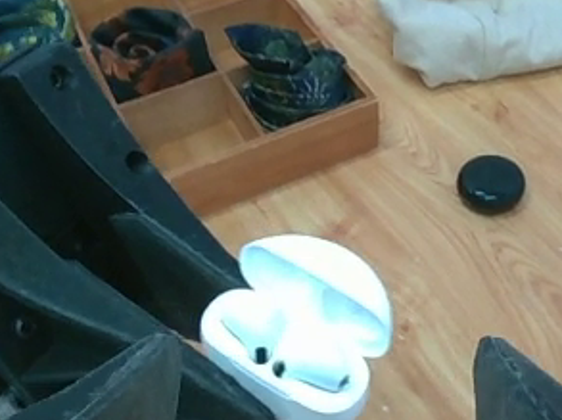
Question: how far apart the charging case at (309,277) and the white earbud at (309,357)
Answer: 0.021 m.

